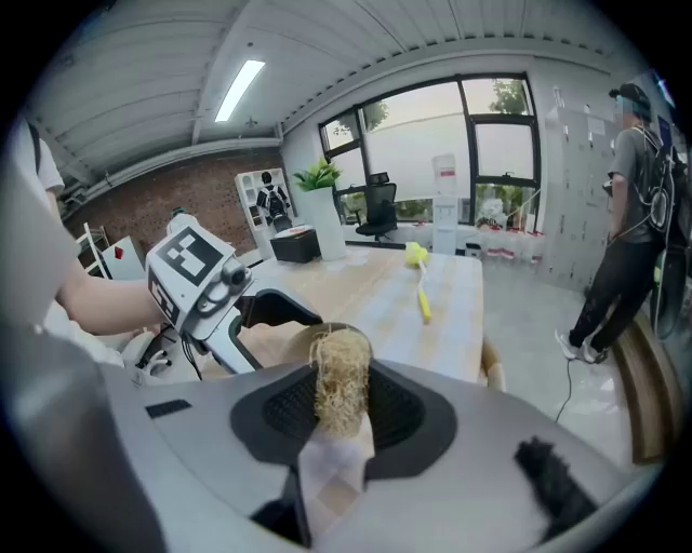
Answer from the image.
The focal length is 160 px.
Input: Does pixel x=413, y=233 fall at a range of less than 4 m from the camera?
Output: yep
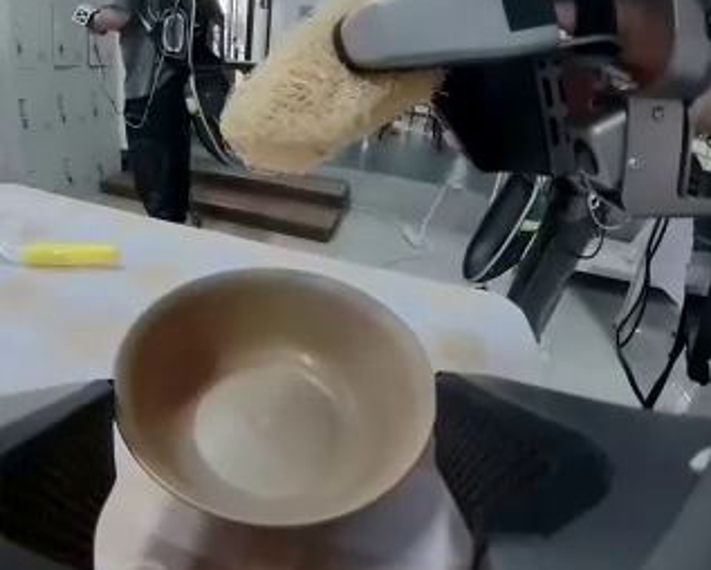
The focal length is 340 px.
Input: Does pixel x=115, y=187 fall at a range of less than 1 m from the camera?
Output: nope
